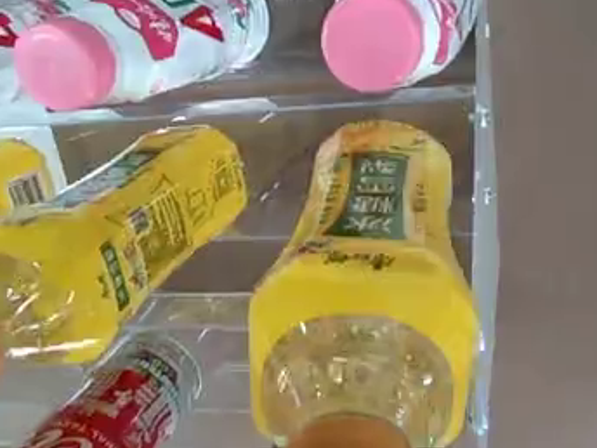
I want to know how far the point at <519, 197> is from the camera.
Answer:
Approximately 46.9 centimeters.
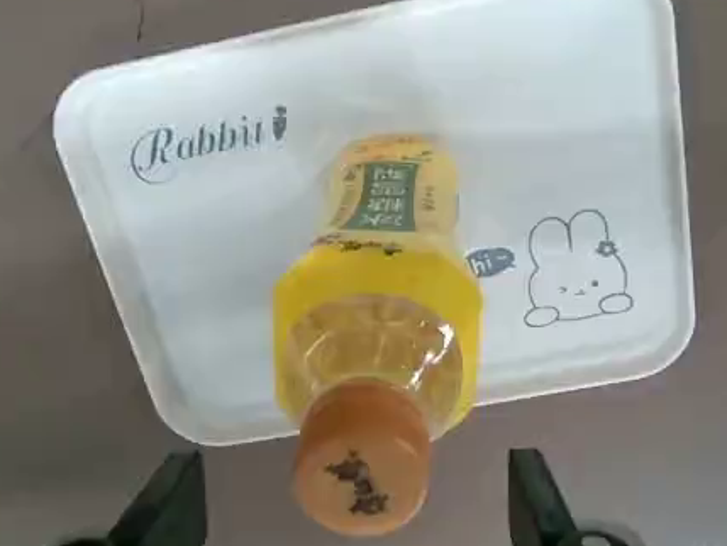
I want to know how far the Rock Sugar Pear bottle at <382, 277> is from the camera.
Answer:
Approximately 17.6 centimeters.
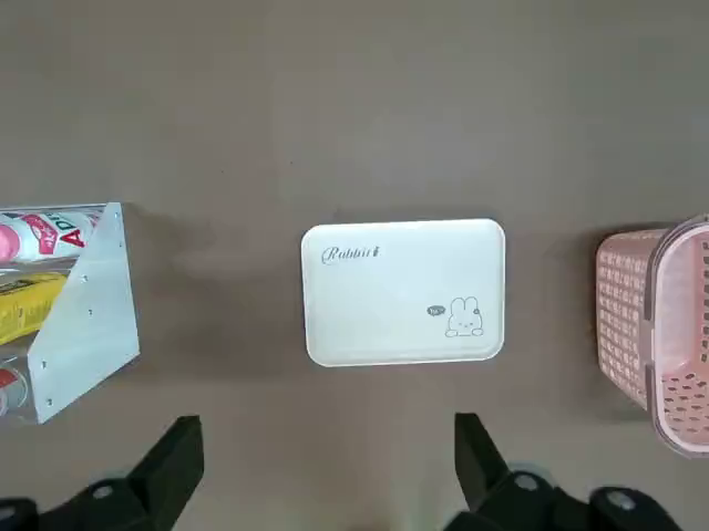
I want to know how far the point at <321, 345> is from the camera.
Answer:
Approximately 66.9 centimeters.
